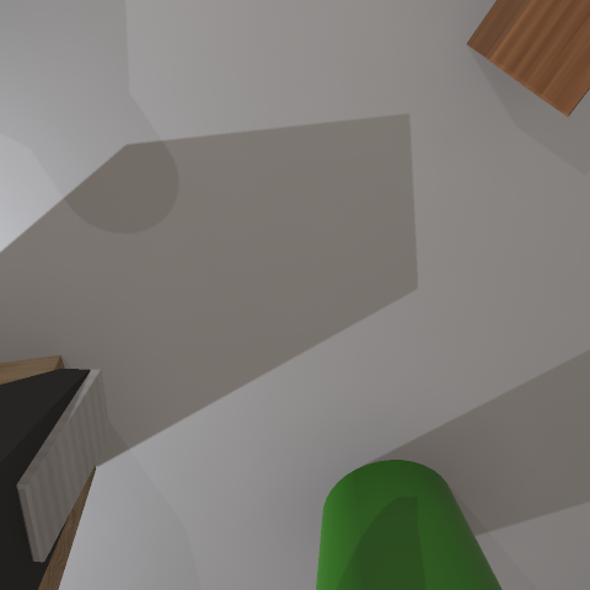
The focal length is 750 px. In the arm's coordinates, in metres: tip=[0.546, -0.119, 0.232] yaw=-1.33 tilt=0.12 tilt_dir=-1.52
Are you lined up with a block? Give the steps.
Block: pixel (552, 44)
Where the gripper would land: (341, 147)
Gap right in the picture ≈ 0.057 m
Gap up in the picture ≈ 0.039 m
Picture right, in the arm's axes = (cos(yaw), sin(yaw)) = (cos(-1.33), sin(-1.33)) = (0.238, -0.971)
Picture up, in the arm's axes = (-sin(yaw), cos(yaw)) = (0.971, 0.238)
Move = gap right * picture right + gap up * picture up = 0.057 * (0.238, -0.971) + 0.039 * (0.971, 0.238) = (0.051, -0.046) m
Goal = tip + move = (0.546, -0.119) + (0.051, -0.046) = (0.597, -0.165) m
Length of the move = sqrt(0.051^2 + (-0.046)^2) = 0.069 m
Lined up (within 0.02 m)? 0.069 >= 0.02, so no
